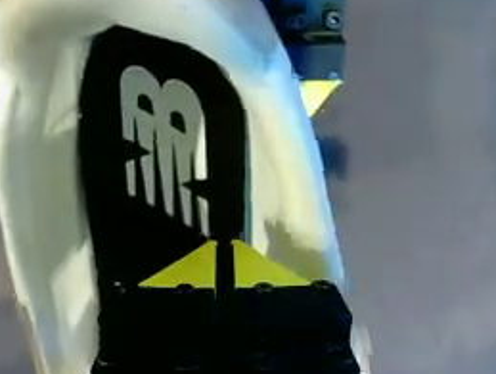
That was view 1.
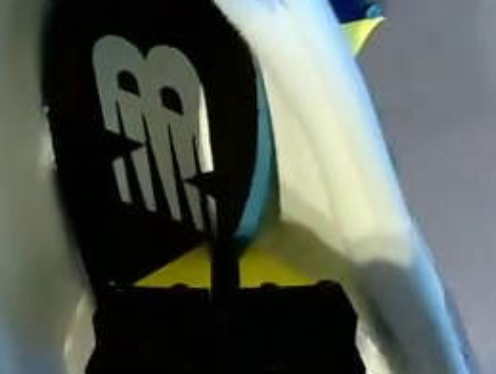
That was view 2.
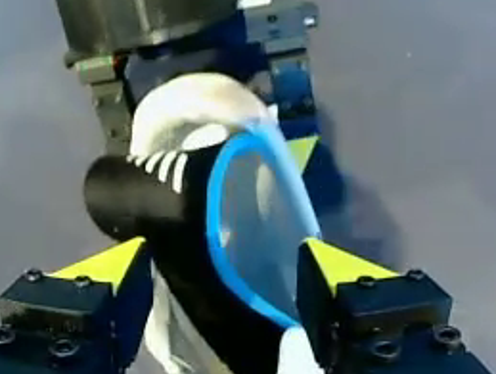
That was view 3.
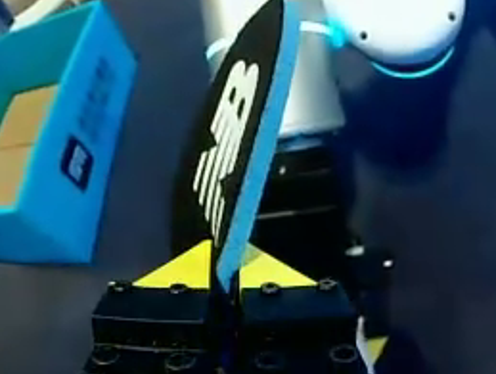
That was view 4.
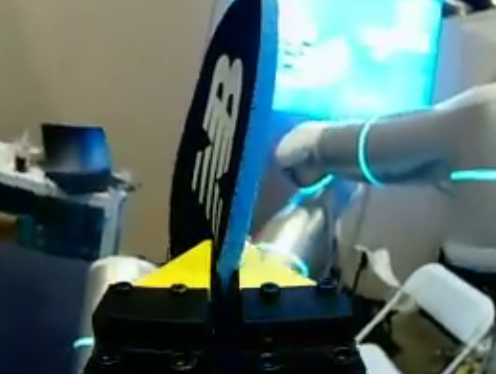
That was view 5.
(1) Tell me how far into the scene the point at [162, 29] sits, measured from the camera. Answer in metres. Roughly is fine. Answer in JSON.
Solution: {"result_m": 2.11}
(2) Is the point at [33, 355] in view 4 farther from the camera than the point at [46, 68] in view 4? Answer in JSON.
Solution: {"result": false}
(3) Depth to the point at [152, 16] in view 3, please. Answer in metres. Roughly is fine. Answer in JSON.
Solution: {"result_m": 0.11}
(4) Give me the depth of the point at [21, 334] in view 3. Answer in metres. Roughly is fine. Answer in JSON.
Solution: {"result_m": 0.07}
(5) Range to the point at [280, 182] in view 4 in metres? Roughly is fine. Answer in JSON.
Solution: {"result_m": 0.28}
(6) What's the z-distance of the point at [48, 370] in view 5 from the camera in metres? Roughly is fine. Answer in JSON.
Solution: {"result_m": 0.57}
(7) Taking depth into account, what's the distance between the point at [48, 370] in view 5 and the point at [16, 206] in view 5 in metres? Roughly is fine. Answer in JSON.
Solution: {"result_m": 1.28}
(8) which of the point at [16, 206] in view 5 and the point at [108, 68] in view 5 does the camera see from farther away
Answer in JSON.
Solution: {"result": "point at [108, 68] in view 5"}
